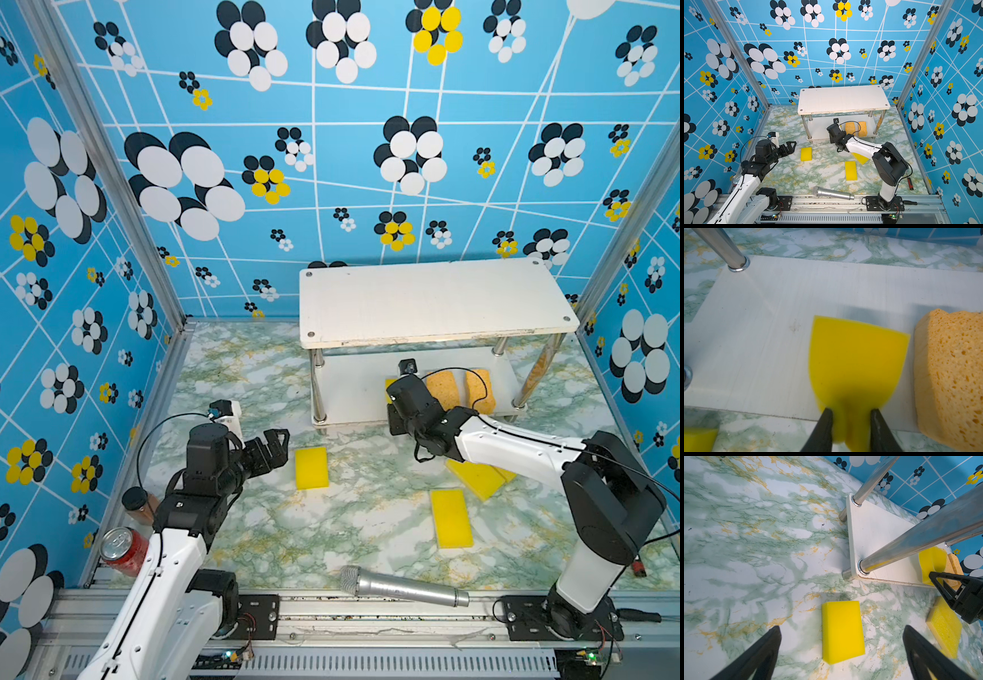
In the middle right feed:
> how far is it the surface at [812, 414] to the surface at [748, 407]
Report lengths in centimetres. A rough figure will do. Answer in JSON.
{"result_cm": 6}
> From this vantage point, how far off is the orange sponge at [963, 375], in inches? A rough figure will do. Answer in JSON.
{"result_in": 4}
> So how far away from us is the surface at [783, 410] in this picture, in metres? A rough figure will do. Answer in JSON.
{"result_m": 0.13}
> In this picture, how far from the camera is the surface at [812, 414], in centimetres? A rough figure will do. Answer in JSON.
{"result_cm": 13}
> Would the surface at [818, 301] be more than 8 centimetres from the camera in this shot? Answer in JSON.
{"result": true}
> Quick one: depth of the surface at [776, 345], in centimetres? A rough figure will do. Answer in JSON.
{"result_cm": 16}
